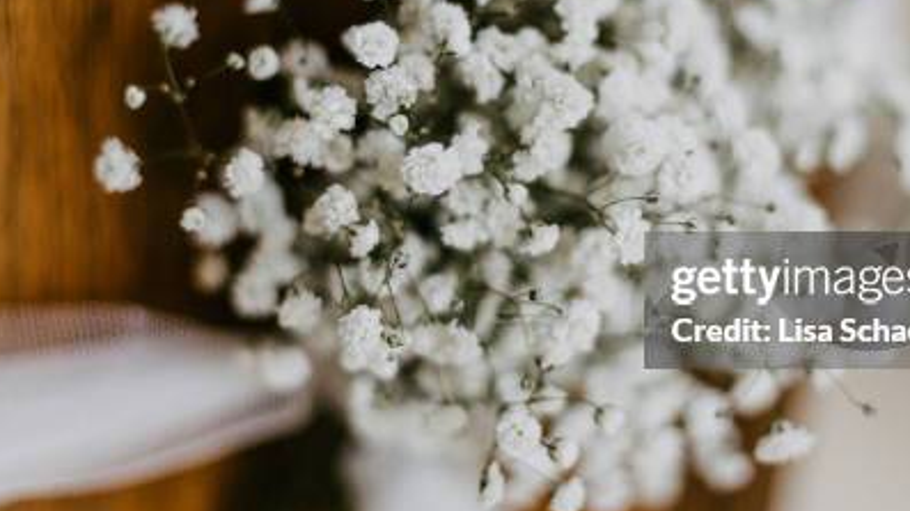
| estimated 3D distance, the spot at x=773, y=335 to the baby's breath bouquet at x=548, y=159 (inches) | 2.6 |
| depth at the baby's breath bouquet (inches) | 15.6 |
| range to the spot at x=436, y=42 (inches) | 15.6 |
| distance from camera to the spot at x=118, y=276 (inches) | 16.7 |
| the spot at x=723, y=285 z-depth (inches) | 16.8 |
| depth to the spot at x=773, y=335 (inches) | 16.9 |
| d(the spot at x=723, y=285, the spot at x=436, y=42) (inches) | 3.0 |
